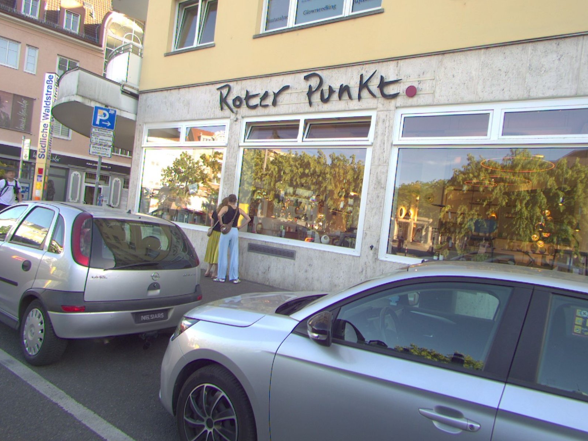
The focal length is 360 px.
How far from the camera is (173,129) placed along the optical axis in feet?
32.0

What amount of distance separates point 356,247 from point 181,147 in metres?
5.24

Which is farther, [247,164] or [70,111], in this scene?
[70,111]

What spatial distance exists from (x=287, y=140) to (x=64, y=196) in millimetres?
22925

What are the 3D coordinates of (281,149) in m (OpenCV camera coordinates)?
(-0.25, -1.45, 7.76)

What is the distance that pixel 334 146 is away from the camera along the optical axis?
7.01 metres

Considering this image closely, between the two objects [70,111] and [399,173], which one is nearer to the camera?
[399,173]

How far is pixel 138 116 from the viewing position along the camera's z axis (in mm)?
10529

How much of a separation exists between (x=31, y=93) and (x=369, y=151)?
25160 mm

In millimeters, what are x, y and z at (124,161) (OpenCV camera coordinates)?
(-12009, -4029, 26622)

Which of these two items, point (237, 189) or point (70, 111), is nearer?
point (237, 189)

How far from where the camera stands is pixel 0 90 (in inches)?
893

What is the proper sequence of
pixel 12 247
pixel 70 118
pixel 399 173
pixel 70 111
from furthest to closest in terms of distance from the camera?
1. pixel 70 118
2. pixel 70 111
3. pixel 399 173
4. pixel 12 247

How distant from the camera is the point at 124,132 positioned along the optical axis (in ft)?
41.0

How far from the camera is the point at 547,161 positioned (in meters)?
5.99

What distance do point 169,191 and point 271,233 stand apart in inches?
143

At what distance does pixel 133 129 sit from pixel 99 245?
942 cm

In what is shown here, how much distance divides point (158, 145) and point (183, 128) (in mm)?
965

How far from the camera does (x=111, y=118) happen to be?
310 inches

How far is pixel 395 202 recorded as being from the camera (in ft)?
21.4

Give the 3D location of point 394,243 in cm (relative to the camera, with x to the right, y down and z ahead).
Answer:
(179, 38, 634)

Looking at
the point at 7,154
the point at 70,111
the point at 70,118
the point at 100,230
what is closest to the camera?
the point at 100,230

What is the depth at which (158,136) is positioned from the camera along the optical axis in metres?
10.7
